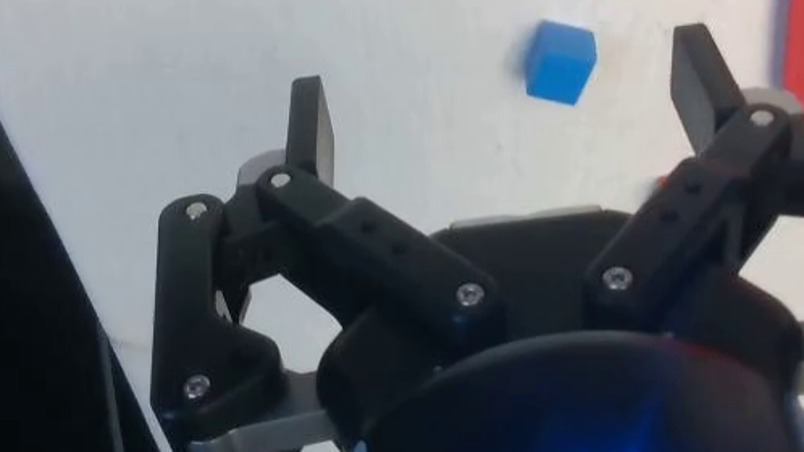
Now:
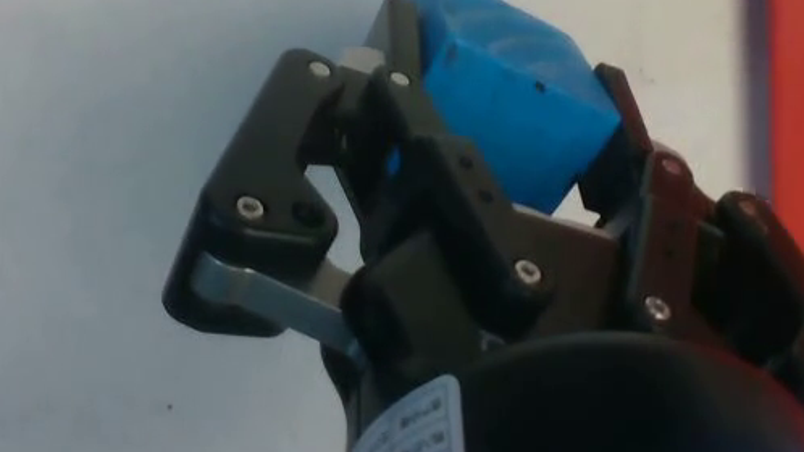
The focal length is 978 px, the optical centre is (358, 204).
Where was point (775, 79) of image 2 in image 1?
out of view
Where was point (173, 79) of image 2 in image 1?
out of view
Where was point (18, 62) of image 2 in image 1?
out of view
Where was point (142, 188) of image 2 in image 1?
out of view
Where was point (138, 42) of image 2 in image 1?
out of view
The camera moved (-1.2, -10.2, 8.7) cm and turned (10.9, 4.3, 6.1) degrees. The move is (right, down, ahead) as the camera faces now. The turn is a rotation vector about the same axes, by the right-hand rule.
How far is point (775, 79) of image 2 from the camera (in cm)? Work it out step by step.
In image 1: out of view, so can't triangulate
Estimated depth ≈ 36.3 cm
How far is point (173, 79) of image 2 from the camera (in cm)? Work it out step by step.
In image 1: out of view, so can't triangulate
Estimated depth ≈ 35.2 cm
